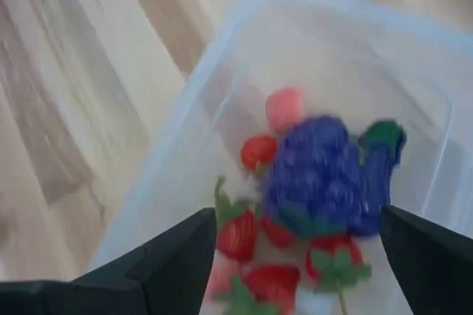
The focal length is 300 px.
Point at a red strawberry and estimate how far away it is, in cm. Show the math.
Position in the image: (270, 280)
Opposite edges: (260, 267), (294, 301)
Apparent span = sqrt((294 - 260)**2 + (301 - 267)**2) = 48 px
True span ~ 2.6 cm
Distance = focal length * true span / apparent span = 300 * 2.6 / 48 = 16.2 cm
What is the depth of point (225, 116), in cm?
21.9
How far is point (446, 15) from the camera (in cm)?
22.5
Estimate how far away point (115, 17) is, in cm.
25.2
